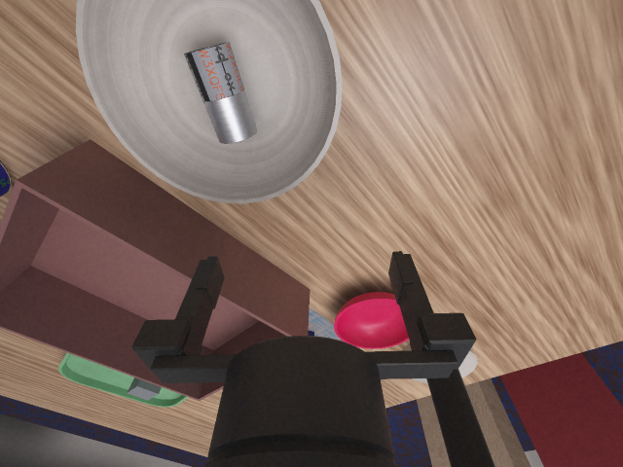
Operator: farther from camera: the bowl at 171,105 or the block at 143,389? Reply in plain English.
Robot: Looking at the bowl at 171,105 and the block at 143,389, the one further back is the block.
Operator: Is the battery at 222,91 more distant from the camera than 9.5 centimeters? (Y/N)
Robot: Y.
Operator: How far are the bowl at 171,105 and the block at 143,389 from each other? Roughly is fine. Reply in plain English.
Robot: The Euclidean distance from the bowl at 171,105 to the block at 143,389 measures 39 centimeters.
